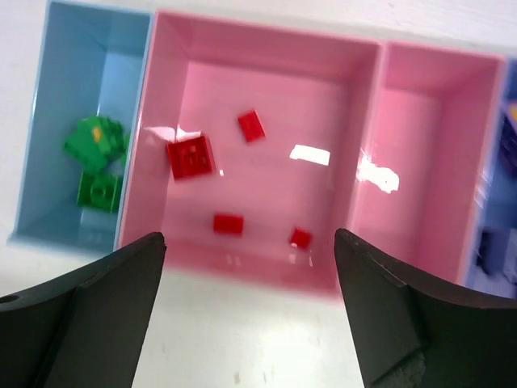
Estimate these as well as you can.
In a per-half count of items, which half's total, left or right, does the light blue bin at [94, 48] not add to?
=> Right
After rotating the image 180 degrees, would the small red lego at [250, 124] be shown lower than the green lego at [99, 189]?
=> Yes
To centre the green lego at [99, 189] in the shot, which way should the camera pan, left or right?
=> Left
